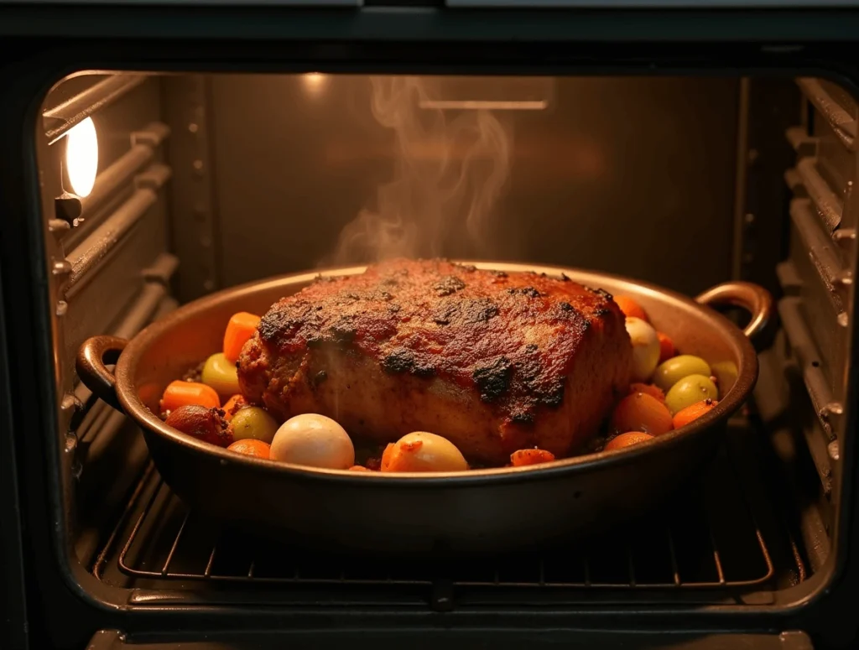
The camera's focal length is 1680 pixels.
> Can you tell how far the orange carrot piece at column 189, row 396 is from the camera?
It's roughly 104.1 centimeters from the lens.
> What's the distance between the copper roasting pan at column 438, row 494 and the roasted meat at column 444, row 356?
About 11.1 centimeters, straight-line.
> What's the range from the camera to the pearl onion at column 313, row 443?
Its depth is about 94.6 centimeters.
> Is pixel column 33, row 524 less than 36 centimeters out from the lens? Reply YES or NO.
NO
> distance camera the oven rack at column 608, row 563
96.2 centimeters, roughly.
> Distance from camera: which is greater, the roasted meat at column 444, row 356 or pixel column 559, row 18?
the roasted meat at column 444, row 356
